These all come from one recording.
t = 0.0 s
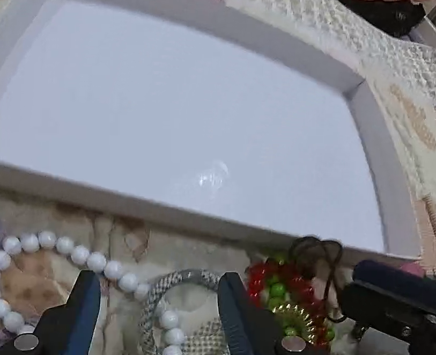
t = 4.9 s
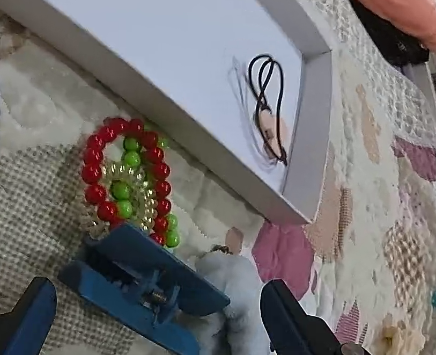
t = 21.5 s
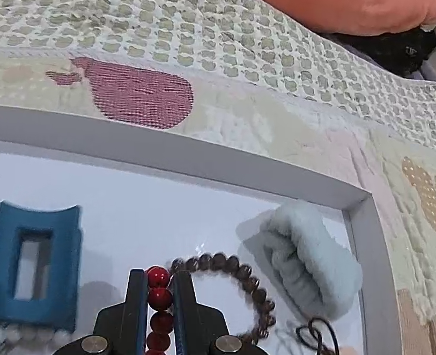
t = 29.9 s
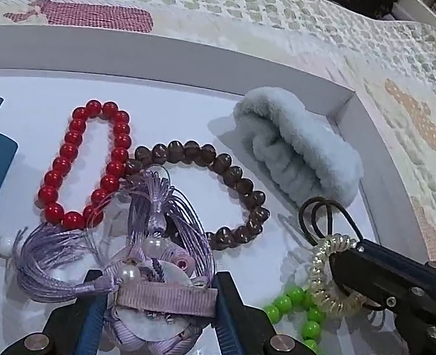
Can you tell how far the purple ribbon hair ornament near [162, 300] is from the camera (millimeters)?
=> 105 mm
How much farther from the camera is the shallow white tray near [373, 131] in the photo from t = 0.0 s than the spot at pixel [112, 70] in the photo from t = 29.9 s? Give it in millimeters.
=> 113 mm
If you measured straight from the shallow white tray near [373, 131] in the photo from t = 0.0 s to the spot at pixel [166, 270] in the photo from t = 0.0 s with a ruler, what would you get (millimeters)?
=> 261 mm
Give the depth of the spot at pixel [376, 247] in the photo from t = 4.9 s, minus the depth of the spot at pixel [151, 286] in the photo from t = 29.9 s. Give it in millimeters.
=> 307 mm
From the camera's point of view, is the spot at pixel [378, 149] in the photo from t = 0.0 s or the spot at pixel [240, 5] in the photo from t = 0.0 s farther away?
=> the spot at pixel [240, 5] in the photo from t = 0.0 s
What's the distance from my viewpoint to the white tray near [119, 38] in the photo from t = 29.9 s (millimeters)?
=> 190 mm
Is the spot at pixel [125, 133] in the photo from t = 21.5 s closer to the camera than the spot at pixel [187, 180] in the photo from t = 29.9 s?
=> nope
